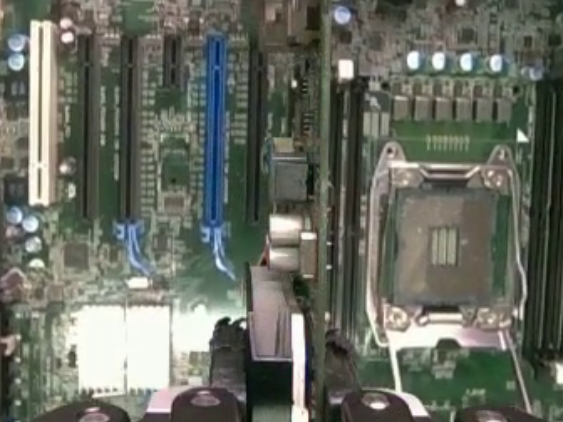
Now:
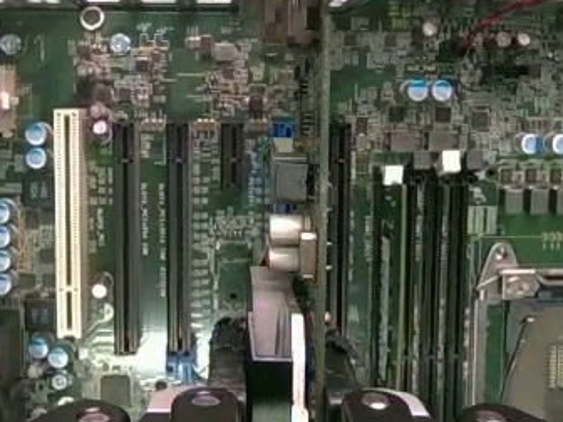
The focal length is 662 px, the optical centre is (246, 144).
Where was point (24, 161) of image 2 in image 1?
[7, 65]
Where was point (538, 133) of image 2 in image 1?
[423, 53]
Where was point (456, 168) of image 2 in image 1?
[350, 74]
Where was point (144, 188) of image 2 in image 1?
[103, 90]
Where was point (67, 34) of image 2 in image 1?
out of view
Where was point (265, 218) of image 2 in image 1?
[201, 117]
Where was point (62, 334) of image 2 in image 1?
[33, 201]
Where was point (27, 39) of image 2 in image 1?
out of view
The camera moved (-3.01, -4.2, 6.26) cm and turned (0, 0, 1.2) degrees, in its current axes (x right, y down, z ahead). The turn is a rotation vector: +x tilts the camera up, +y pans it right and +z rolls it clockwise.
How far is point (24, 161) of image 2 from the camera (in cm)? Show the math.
Same point in image 1: (7, 65)
Lens distortion: small
Without the rotation = (7, 65) rotated by (0, 0, -1.2) degrees = (5, 70)
Disparity in y = 70 − 161 = -91 px
Pixels from centre = 70 − 144 = -74 px
Depth = (focal length × move down − pixels from centre × move ahead) / disparity = (662 × (-4.2) − (-74) × 6.26) / (-91) = (-2780.4 − (-463.24)) / (-91) = -2317.16 / (-91) = 25.5 cm
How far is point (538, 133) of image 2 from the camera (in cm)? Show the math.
Same point in image 1: (423, 53)
Lens distortion: small
Without the rotation = (423, 53) rotated by (0, 0, -1.2) degrees = (421, 49)
Disparity in x = 421 − 538 = -117 px
Pixels from centre = 421 − 246 = 175 px
Depth = (focal length × move right − pixels from centre × move ahead) / disparity = (662 × (-3.01) − 175 × 6.26) / (-117) = (-1992.62 − 1095.5) / (-117) = -3088.12 / (-117) = 26.4 cm
